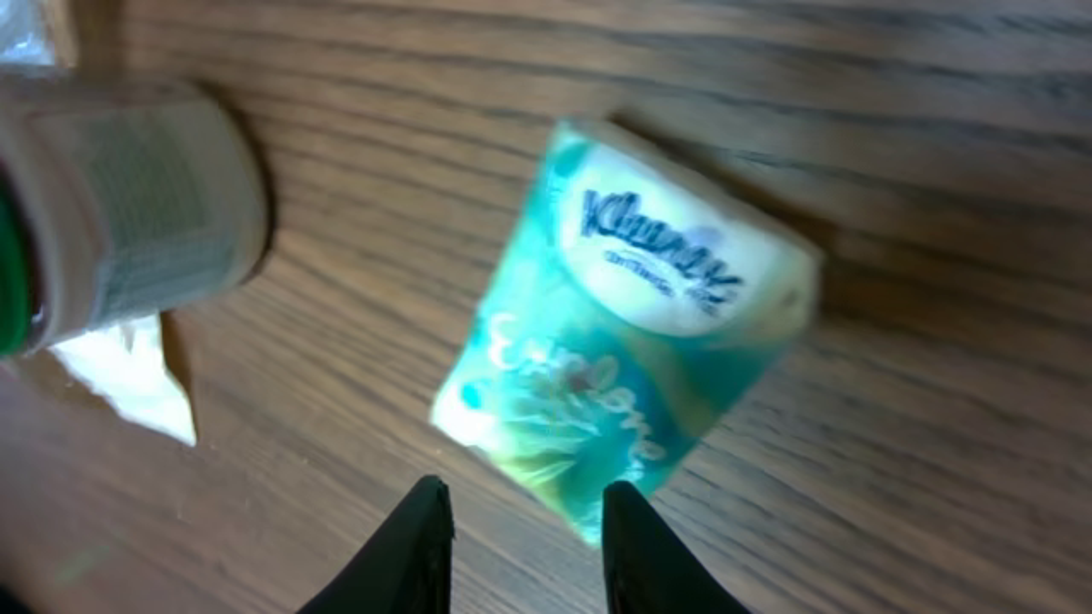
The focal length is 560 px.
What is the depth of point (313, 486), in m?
0.200
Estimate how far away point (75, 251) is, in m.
0.119
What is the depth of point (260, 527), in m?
0.225
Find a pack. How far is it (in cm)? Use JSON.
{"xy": [623, 324], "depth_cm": 9.4}
